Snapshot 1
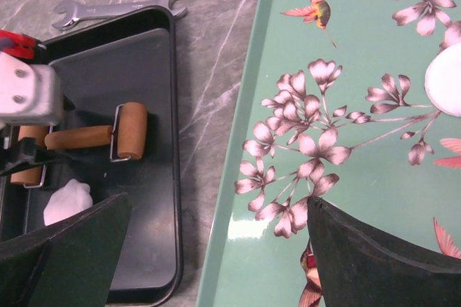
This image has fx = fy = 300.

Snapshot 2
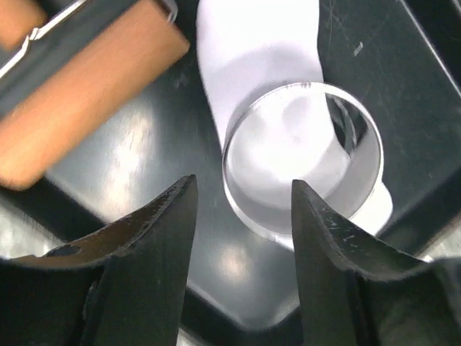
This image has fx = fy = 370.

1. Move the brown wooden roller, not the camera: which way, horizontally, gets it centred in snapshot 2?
Right.
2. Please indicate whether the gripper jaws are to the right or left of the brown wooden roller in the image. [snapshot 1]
Right.
